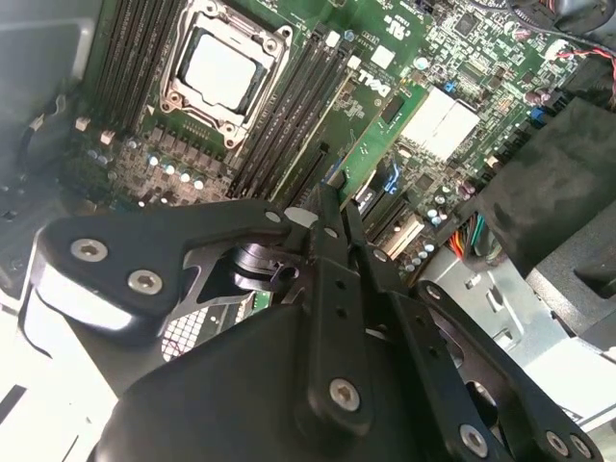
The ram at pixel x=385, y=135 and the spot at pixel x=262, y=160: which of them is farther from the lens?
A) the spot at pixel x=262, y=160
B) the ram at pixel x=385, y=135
A
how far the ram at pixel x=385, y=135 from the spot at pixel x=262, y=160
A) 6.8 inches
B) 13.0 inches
A
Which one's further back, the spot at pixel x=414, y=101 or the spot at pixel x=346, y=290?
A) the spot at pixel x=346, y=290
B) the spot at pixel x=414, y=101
B
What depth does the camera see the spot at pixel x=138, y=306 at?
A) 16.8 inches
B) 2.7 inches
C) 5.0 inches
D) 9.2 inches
B
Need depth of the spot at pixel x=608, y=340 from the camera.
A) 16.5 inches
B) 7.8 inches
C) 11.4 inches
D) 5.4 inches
B
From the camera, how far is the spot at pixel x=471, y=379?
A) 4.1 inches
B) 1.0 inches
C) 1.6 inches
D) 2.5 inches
A
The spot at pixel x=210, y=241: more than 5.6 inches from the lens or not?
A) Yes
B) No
B
